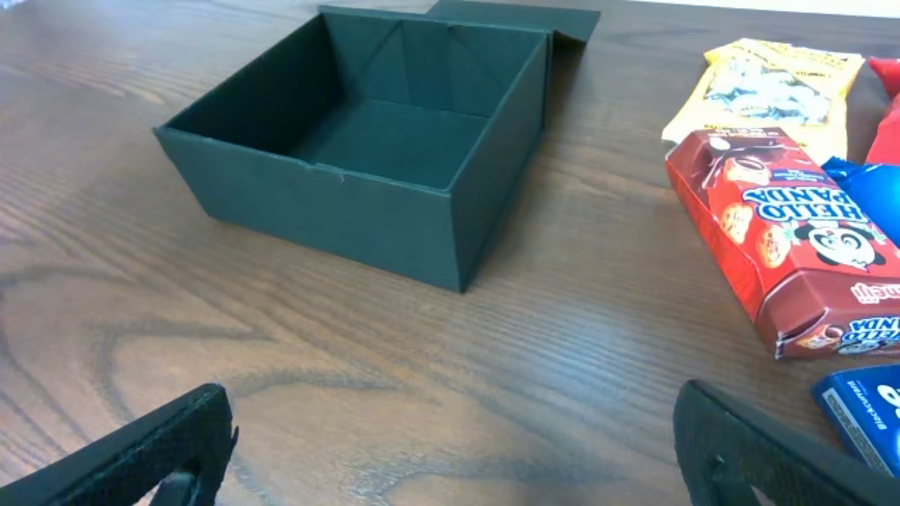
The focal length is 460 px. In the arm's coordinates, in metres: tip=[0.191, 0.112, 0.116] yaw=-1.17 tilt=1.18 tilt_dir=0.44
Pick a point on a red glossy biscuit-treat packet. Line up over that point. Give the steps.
Red glossy biscuit-treat packet: at (807, 259)
Where the gripper would land: below the picture
Offset right in the picture ≈ 0.159 m
Offset up in the picture ≈ 0.101 m
Picture right, in the arm's axes = (cos(yaw), sin(yaw)) = (cos(-1.17), sin(-1.17)) = (0.390, -0.921)
Picture up, in the arm's axes = (-sin(yaw), cos(yaw)) = (0.921, 0.390)
Move = offset right · picture right + offset up · picture up = 0.159 · (0.390, -0.921) + 0.101 · (0.921, 0.390) = (0.155, -0.107) m
Target = tip + move = (0.191, 0.112) + (0.155, -0.107) = (0.346, 0.005) m
Distance to move = √(0.155² + (-0.107)²) = 0.188 m
Already lined up (within 0.02 m)? 0.188 ≥ 0.02, so no
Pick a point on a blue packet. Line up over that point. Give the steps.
Blue packet: at (858, 394)
Where the gripper would land: below the picture
Offset right in the picture ≈ 0.162 m
Offset up in the picture ≈ 0.047 m
Picture right, in the arm's axes = (cos(yaw), sin(yaw)) = (cos(-1.17), sin(-1.17)) = (0.390, -0.921)
Picture up, in the arm's axes = (-sin(yaw), cos(yaw)) = (0.921, 0.390)
Move = offset right · picture right + offset up · picture up = 0.162 · (0.390, -0.921) + 0.047 · (0.921, 0.390) = (0.106, -0.131) m
Target = tip + move = (0.191, 0.112) + (0.106, -0.131) = (0.297, -0.019) m
Distance to move = √(0.106² + (-0.131)²) = 0.169 m
Already lined up (within 0.02 m)? 0.169 ≥ 0.02, so no
